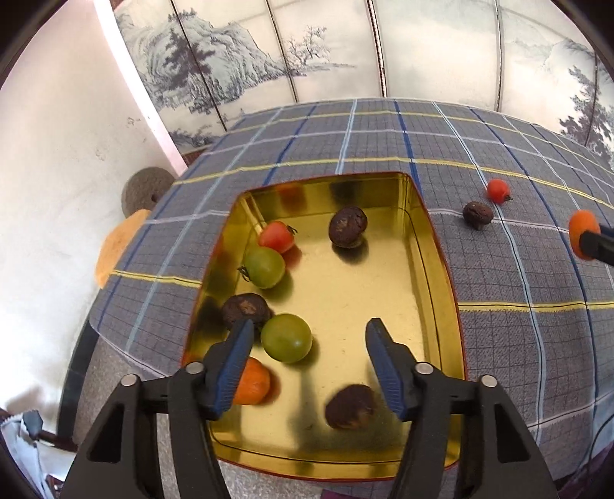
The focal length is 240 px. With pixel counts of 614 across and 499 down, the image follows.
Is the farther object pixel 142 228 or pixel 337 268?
pixel 142 228

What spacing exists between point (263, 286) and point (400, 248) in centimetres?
13.4

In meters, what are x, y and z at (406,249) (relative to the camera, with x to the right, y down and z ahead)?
(0.095, -0.010, 0.214)

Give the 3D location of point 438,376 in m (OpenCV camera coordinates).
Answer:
(0.045, 0.040, 0.065)

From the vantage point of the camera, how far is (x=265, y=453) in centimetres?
13.2

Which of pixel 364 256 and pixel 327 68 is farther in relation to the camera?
pixel 327 68

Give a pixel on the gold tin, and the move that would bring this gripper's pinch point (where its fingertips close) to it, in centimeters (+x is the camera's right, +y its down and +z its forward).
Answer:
(383, 275), offset (6.8, -2.1, 7.3)

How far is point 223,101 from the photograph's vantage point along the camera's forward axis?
1.110 m

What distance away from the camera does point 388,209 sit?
0.808 ft

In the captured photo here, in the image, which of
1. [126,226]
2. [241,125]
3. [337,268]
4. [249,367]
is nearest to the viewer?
[249,367]

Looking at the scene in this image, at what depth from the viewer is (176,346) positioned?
20.3 centimetres

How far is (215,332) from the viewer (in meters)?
0.183

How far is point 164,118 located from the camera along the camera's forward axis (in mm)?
1225

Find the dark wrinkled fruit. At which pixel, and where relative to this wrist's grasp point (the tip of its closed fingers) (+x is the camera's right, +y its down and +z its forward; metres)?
[349,405], offset (0.030, 0.069, 0.012)

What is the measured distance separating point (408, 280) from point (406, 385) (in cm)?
14.3

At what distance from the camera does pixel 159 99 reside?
1092mm

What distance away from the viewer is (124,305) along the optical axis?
25.5 cm

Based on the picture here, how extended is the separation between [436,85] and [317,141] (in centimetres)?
74.1

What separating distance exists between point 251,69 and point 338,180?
1.208 metres
